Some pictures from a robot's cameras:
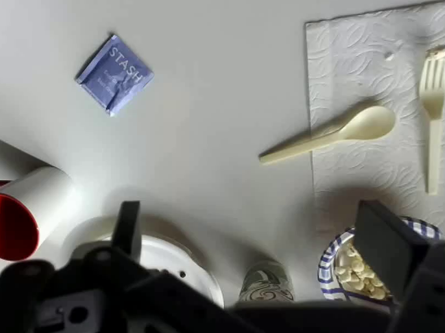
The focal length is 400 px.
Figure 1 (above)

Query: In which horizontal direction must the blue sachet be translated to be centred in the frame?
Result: Right.
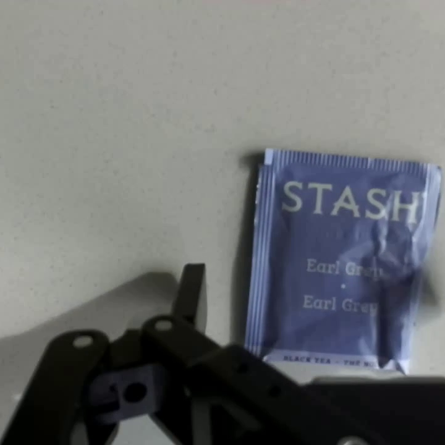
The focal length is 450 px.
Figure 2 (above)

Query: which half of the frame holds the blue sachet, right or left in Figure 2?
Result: Right.
